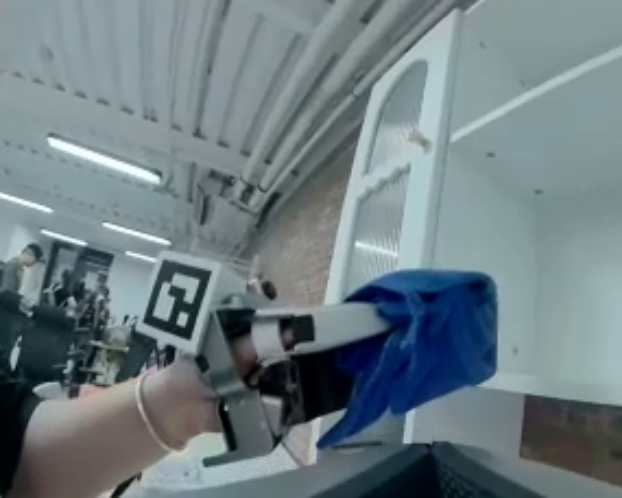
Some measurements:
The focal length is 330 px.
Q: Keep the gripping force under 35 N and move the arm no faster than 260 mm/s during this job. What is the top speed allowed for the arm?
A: 260 mm/s
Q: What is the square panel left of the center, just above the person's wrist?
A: It is a black-and-white marker tag.
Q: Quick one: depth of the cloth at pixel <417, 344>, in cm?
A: 19.9 centimeters.
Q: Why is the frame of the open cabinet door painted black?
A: The cabinet door's frame is white, not black.
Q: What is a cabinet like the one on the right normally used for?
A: Storing household items
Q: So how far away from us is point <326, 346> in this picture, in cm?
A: 22.7 centimeters.
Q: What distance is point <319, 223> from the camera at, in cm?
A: 198.6 centimeters.
